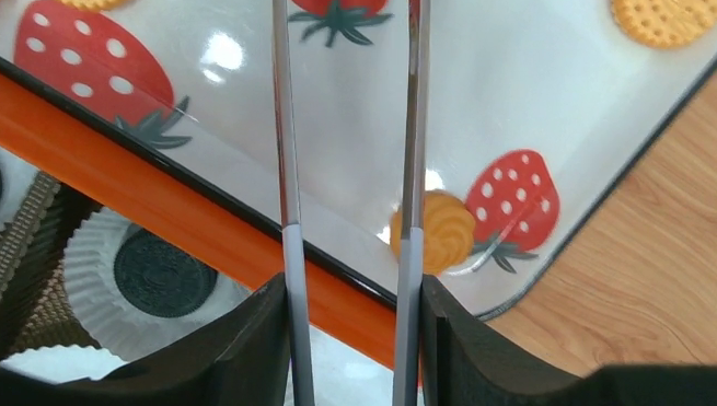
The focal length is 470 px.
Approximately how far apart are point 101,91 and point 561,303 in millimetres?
248

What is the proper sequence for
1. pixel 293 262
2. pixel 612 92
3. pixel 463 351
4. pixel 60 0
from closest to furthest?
pixel 463 351, pixel 293 262, pixel 60 0, pixel 612 92

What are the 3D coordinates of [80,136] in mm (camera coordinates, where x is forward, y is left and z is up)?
(191, 110, 26)

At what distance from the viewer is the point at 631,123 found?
0.215 m

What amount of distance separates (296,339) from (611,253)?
18.9 centimetres

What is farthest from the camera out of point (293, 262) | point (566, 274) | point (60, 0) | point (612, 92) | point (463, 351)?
point (566, 274)

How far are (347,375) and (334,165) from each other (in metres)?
0.117

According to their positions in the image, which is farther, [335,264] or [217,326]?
[335,264]

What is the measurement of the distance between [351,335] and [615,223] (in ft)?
0.495

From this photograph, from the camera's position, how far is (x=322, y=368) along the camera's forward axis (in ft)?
0.832

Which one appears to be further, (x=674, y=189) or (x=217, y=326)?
(x=674, y=189)

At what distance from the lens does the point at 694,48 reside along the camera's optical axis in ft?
0.667

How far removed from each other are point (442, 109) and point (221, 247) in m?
0.114

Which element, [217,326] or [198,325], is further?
[198,325]

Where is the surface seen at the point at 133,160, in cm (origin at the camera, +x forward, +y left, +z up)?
(20.1, 9.5, 1.8)

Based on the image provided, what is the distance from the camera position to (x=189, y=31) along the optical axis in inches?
8.08

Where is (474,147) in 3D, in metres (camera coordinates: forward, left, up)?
(0.221, -0.055, 0.026)

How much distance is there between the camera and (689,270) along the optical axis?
24.7 cm

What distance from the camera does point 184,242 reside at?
176mm

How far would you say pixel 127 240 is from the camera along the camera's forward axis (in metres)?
0.220

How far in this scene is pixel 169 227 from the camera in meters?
0.177

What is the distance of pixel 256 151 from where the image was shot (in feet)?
0.719

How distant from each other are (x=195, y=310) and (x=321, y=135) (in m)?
0.105
